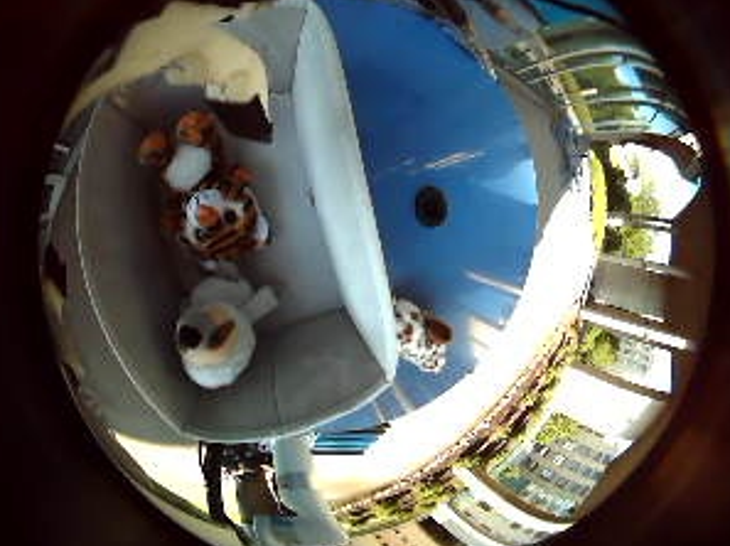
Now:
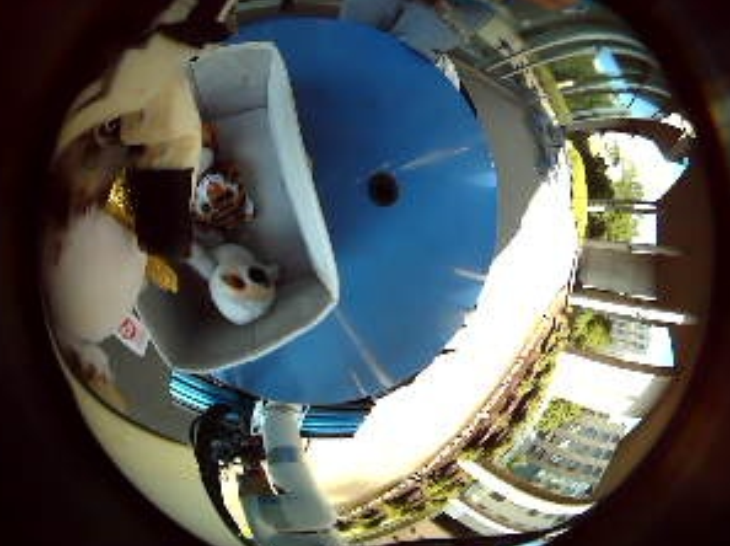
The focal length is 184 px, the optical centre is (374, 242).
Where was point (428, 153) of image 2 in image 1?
[478, 163]
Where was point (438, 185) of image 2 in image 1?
[487, 201]
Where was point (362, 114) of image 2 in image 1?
[409, 111]
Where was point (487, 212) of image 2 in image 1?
[528, 231]
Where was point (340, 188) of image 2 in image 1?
[381, 203]
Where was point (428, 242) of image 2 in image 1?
[472, 267]
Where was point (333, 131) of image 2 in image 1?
[374, 129]
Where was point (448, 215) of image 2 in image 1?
[493, 235]
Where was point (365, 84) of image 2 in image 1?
[410, 75]
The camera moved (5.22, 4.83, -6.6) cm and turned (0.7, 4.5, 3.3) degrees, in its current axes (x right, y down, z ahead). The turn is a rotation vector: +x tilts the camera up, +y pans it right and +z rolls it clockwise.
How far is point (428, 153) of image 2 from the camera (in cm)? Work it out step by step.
Match in image 1: (478, 163)
Lens distortion: too large to triangulate
Depth by eye ≈ 44.5 cm
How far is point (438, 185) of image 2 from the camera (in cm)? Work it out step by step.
Match in image 1: (487, 201)
Lens distortion: too large to triangulate
Depth by eye ≈ 46.6 cm
